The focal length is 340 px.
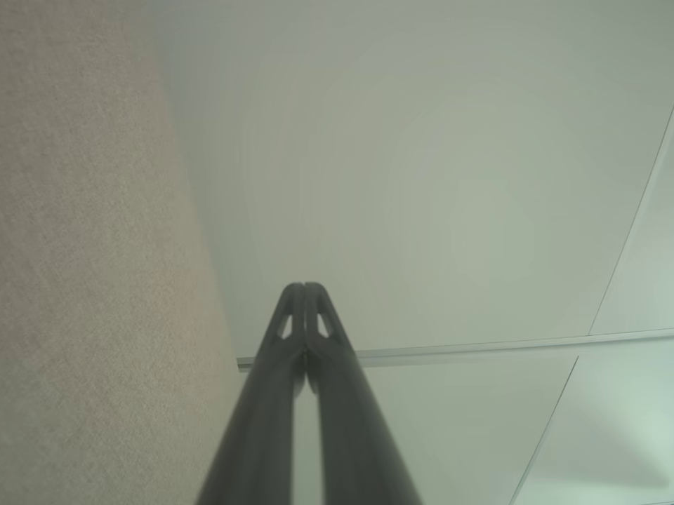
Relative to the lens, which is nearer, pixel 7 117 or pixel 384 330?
pixel 7 117

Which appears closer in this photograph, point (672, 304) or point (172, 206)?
point (172, 206)

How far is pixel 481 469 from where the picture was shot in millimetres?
1145

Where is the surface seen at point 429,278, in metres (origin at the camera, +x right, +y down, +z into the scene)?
(0.224, 0.066, 0.856)

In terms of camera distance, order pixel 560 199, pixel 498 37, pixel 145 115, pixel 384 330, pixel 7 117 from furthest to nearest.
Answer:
pixel 384 330
pixel 560 199
pixel 498 37
pixel 145 115
pixel 7 117

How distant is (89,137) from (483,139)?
697mm

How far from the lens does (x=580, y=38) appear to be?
0.635 meters

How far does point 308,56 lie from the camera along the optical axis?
2.104 ft

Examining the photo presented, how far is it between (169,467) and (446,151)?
0.701 meters

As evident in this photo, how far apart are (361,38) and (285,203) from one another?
0.342m

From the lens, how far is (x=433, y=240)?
81.4 cm

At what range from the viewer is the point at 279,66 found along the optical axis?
25.37 inches

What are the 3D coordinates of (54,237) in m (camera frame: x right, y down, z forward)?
(-0.148, -0.008, 0.167)

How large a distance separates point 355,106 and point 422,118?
5.24 inches

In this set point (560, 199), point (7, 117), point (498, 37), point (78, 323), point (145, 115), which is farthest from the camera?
point (560, 199)

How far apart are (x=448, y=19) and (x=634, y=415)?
116.4cm

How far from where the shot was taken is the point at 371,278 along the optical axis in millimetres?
851

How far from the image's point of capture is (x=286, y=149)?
70.8 cm

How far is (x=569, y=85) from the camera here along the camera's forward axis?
2.191 ft

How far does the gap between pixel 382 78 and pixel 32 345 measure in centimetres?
67.5

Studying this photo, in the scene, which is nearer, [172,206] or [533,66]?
[172,206]

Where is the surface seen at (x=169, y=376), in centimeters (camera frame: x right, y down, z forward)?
(-14.2, 10.6, 27.7)

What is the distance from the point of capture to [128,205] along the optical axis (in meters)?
0.242
